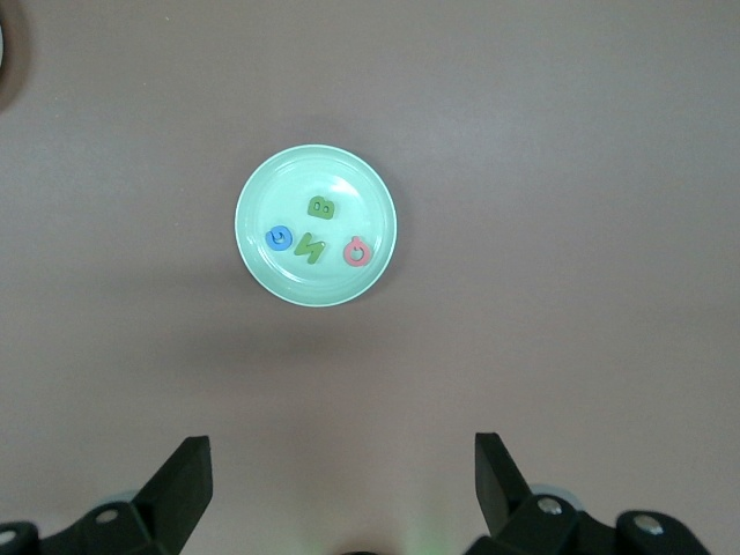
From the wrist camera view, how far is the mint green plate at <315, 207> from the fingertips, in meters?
0.433 meters
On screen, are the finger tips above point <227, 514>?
yes
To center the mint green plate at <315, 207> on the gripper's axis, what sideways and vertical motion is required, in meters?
0.058 meters left, 0.103 meters up
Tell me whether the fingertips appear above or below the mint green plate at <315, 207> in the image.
below
